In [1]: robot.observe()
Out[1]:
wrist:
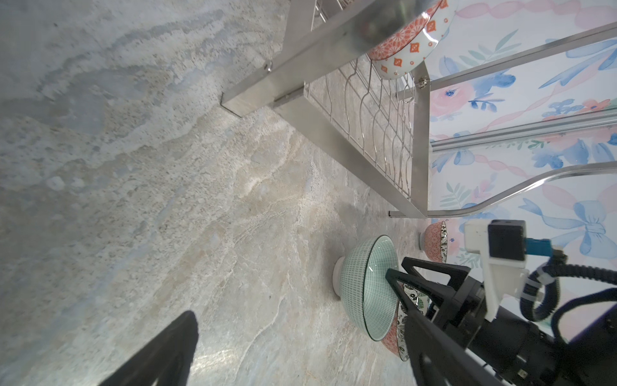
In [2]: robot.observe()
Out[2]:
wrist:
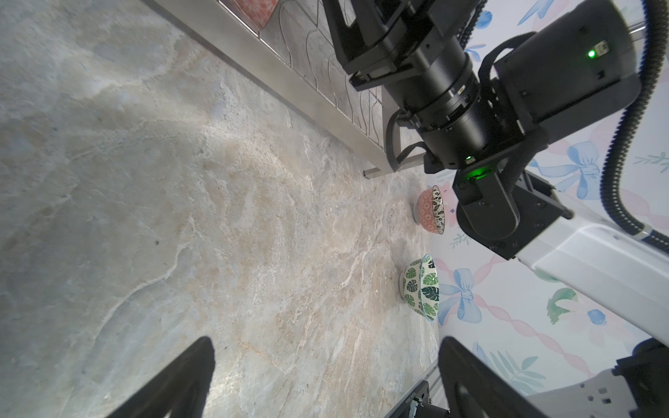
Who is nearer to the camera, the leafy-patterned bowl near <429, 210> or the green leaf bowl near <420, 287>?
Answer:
The green leaf bowl.
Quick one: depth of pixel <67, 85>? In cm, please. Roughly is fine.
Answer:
About 14 centimeters.
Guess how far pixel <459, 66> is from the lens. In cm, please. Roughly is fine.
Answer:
About 17 centimeters.
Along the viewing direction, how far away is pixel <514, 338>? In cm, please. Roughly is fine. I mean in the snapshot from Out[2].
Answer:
About 61 centimeters.
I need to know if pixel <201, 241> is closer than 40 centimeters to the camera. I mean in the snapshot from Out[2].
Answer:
Yes.
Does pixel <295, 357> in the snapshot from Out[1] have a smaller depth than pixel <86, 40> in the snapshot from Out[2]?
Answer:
No.
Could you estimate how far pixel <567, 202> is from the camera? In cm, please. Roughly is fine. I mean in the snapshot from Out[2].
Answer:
About 21 centimeters.
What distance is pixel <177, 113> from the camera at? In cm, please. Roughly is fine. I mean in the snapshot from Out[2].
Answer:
About 19 centimeters.
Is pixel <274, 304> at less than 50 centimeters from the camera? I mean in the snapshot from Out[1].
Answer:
Yes.
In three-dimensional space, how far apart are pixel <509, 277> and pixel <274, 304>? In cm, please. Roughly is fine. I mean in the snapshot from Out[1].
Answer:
About 23 centimeters.
